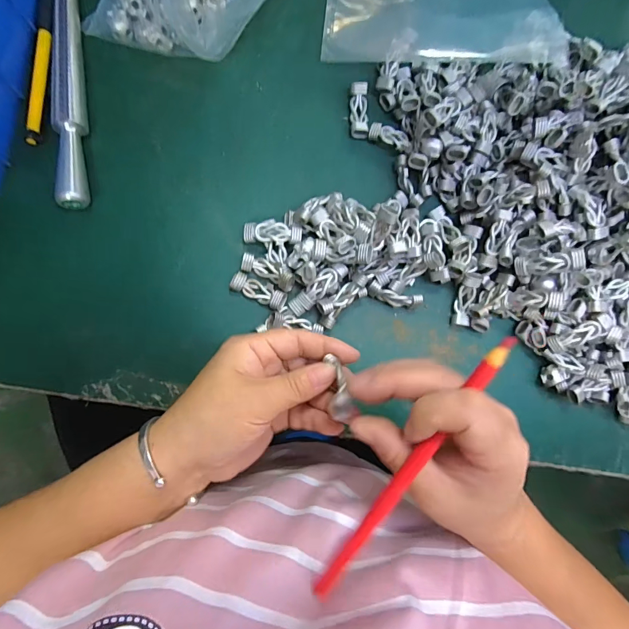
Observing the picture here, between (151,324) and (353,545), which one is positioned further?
(151,324)

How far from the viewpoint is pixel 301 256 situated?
300mm

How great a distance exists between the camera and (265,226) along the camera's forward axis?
0.304m

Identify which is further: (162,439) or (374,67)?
(374,67)

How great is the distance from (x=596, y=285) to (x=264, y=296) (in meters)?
0.262

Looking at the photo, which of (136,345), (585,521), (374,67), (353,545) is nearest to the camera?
(353,545)

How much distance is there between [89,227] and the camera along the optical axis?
30.3 cm

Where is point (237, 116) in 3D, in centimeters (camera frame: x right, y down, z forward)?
(-6.5, -16.6, 32.1)

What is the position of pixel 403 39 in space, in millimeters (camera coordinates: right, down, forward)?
(79, -245, 340)

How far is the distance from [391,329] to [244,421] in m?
0.158

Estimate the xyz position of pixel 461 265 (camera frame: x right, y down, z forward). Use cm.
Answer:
(12.0, -4.0, 31.3)

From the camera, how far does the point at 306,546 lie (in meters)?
0.224

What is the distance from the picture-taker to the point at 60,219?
11.76 inches

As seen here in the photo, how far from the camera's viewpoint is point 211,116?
319 mm

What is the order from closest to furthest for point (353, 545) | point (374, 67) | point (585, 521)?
point (353, 545)
point (374, 67)
point (585, 521)

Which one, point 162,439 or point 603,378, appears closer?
point 162,439

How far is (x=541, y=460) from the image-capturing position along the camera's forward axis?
1.068 ft

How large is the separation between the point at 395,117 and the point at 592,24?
0.231 meters

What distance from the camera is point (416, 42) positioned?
0.341m

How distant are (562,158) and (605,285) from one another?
0.352 ft

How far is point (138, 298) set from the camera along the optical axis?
12.14 inches

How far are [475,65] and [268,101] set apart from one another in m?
0.185

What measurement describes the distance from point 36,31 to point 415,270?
0.352m
